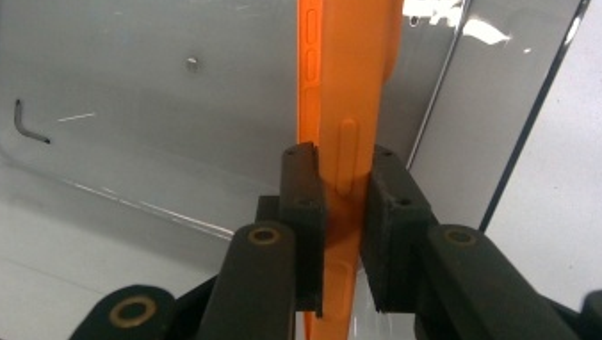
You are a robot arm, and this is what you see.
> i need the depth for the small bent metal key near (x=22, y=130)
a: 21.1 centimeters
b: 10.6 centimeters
a
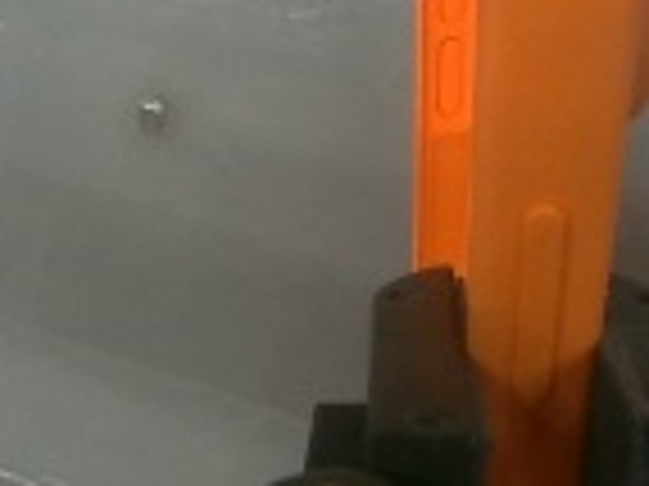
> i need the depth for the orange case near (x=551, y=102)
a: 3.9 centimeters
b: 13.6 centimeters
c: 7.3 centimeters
c
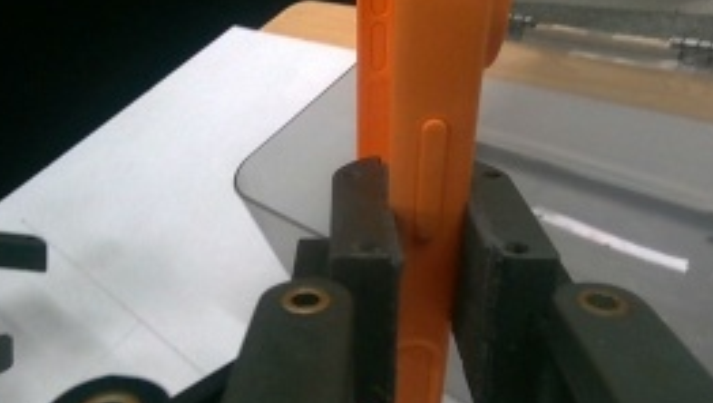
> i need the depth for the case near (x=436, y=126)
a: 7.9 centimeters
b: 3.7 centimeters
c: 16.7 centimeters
a
